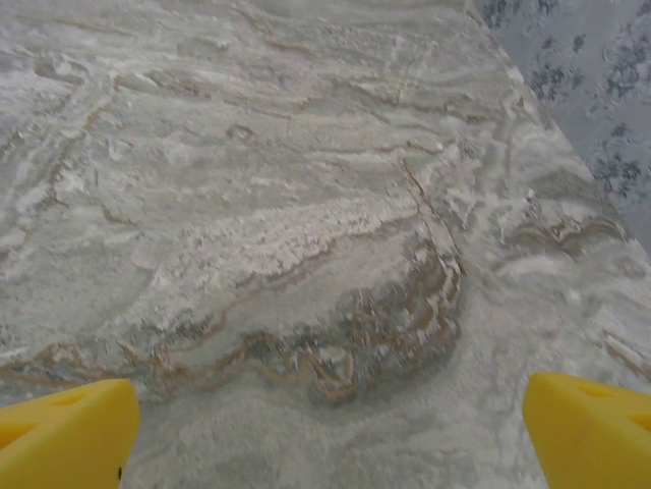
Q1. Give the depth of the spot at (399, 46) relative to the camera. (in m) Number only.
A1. 0.304

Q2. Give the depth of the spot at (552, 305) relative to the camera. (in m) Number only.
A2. 0.206

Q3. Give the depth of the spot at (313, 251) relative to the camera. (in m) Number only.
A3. 0.193

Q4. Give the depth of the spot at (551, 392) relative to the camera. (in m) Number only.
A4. 0.084

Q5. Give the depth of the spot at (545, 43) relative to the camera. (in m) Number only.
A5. 0.377

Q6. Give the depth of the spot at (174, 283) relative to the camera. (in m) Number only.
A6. 0.171

